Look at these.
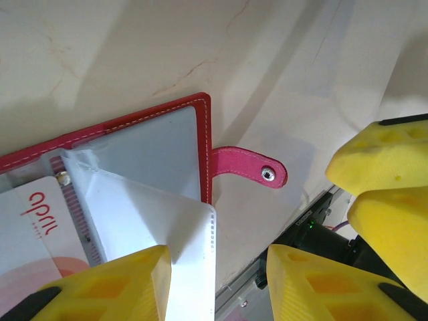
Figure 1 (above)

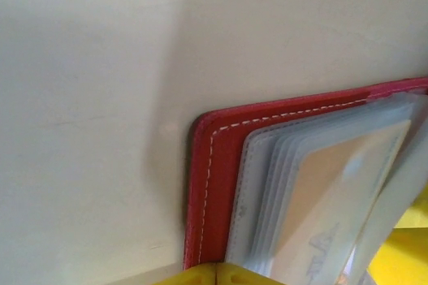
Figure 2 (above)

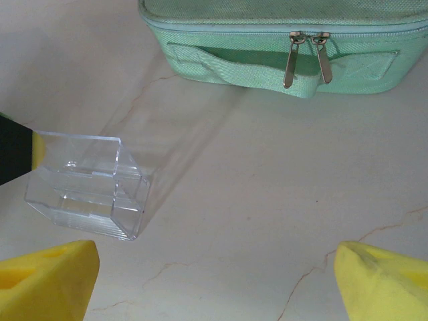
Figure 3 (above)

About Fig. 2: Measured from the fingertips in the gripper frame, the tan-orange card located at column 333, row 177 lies 3.3cm to the right, 2.8cm up and 1.0cm forward.
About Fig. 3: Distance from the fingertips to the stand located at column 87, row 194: 24.0cm.
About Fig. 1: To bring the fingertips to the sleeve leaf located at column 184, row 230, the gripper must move 1.2cm to the left, 1.1cm up and 0.1cm forward.
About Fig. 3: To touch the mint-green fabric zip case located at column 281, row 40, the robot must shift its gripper 5.1cm to the right, 6.4cm up and 15.7cm forward.
